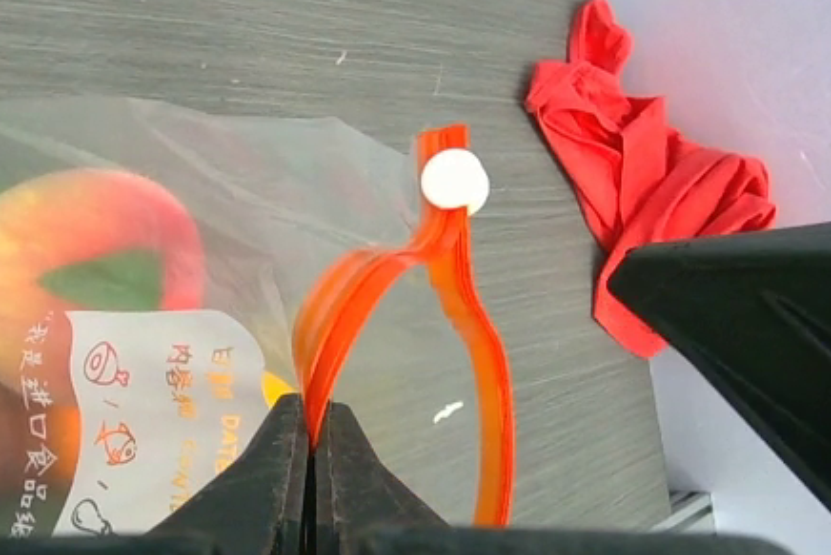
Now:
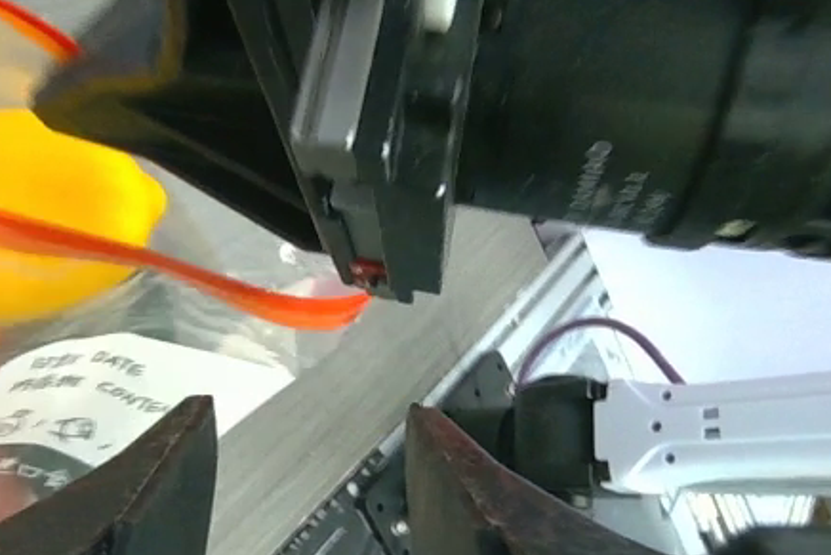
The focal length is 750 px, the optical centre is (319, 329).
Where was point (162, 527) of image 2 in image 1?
on the gripper
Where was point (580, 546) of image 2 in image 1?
on the gripper
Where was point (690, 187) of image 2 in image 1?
moved
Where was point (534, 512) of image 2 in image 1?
on the gripper
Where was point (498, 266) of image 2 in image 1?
[623, 499]
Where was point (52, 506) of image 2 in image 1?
on the gripper
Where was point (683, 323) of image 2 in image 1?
out of view
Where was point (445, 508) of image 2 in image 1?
on the gripper
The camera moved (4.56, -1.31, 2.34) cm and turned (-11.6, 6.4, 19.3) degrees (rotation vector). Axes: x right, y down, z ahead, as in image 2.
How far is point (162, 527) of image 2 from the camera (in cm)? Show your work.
Same point in image 1: it moves with the camera, so can't triangulate
Depth by eye ≈ 10.0 cm
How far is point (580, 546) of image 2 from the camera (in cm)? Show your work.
Same point in image 1: it moves with the camera, so can't triangulate
Depth by eye ≈ 7.7 cm
